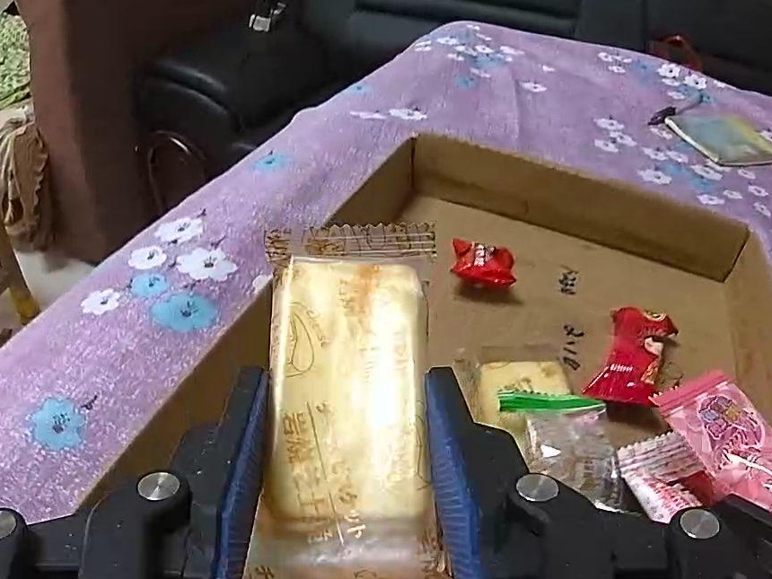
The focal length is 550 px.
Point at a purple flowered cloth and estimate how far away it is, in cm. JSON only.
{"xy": [69, 409], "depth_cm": 18.1}
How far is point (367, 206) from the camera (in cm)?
26.6
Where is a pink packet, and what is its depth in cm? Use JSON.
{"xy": [742, 454], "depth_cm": 11.0}
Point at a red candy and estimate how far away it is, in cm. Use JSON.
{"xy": [483, 263], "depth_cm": 24.5}
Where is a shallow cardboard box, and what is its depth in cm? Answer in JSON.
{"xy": [618, 243], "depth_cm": 27.8}
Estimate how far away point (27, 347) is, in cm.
21.0
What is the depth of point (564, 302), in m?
0.245
